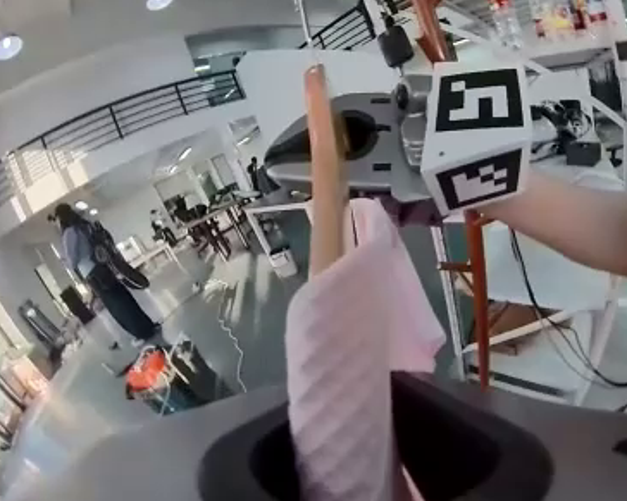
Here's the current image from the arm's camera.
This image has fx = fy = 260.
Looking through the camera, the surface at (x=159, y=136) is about 4.95 meters away.
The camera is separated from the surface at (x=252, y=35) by 5.37 meters.
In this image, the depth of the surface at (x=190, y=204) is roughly 3.80 meters.
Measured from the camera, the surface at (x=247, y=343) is 2.00 meters away.
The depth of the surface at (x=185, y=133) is 5.23 meters.
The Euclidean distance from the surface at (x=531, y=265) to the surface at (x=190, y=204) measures 4.09 meters.
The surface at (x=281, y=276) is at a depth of 2.73 meters.
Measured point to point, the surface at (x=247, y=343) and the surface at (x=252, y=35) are 6.91 meters apart.
